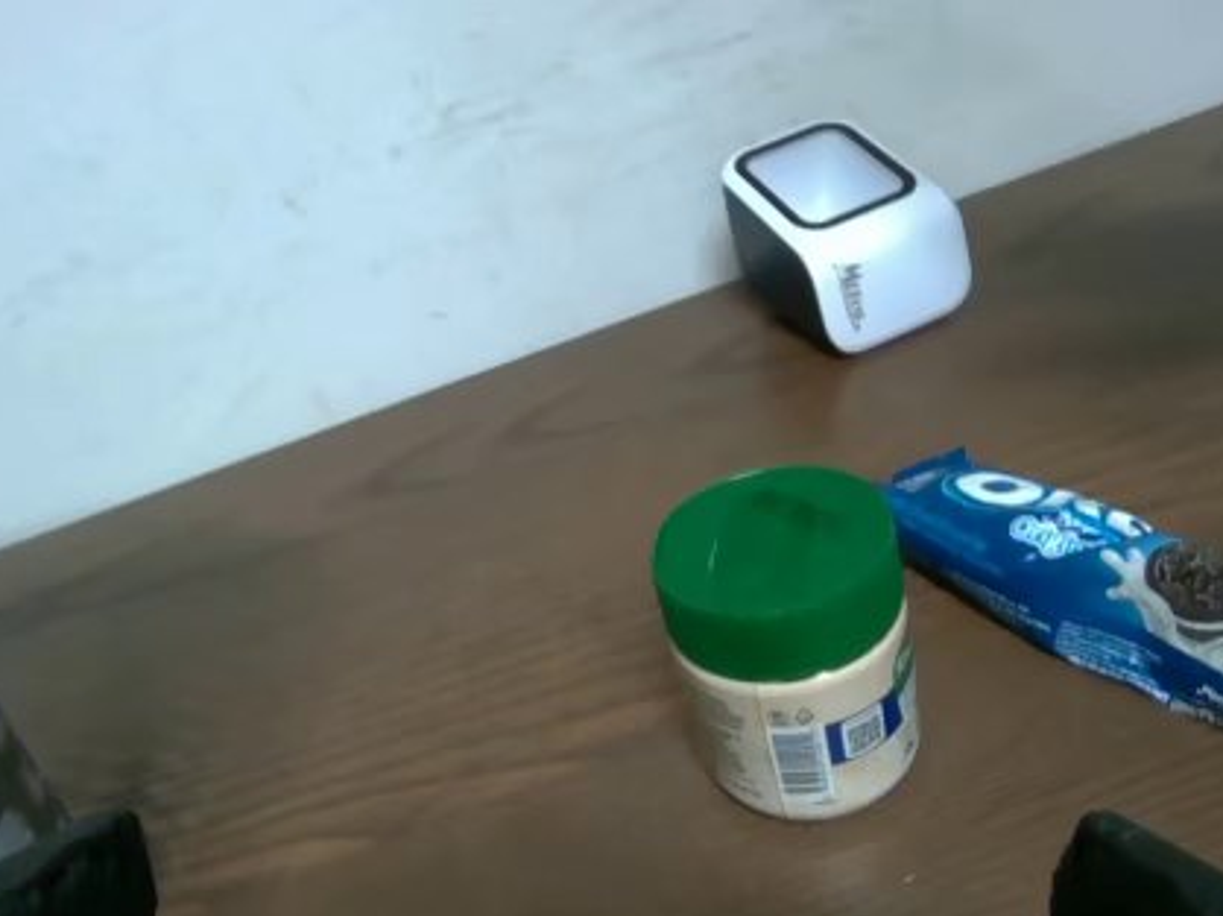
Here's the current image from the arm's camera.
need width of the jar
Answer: Approx. 6.0 centimeters.
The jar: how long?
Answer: Approx. 10.1 centimeters.
